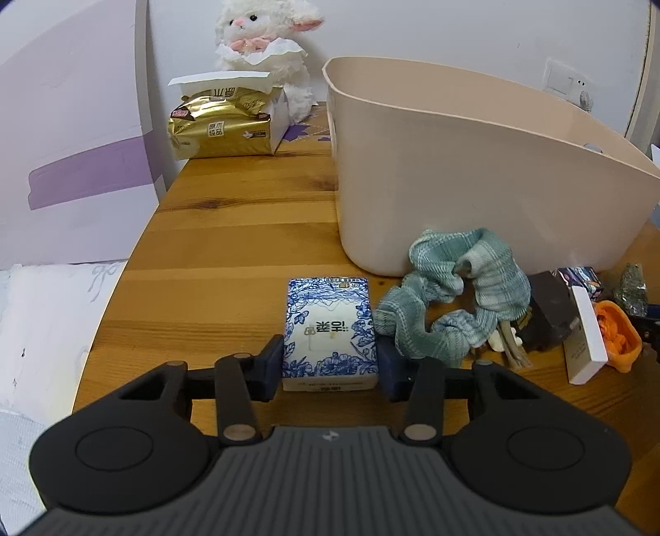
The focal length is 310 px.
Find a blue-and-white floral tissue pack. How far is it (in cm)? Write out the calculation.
Pixel: (328, 330)
Opposite edges: (285, 334), (374, 334)
Apparent span = 374 − 285 = 89 px
True span ≈ 4.4 cm
Depth = focal length × true span ÷ apparent span = 310 × 4.4 ÷ 89 = 15.3 cm
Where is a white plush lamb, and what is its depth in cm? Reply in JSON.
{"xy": [255, 32], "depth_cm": 32.9}
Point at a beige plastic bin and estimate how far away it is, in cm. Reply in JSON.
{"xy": [441, 147], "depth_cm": 12.8}
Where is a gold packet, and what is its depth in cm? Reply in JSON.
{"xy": [227, 121], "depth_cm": 32.1}
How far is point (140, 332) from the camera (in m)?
0.178
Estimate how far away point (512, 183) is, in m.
0.137
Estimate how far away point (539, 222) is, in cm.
15.8
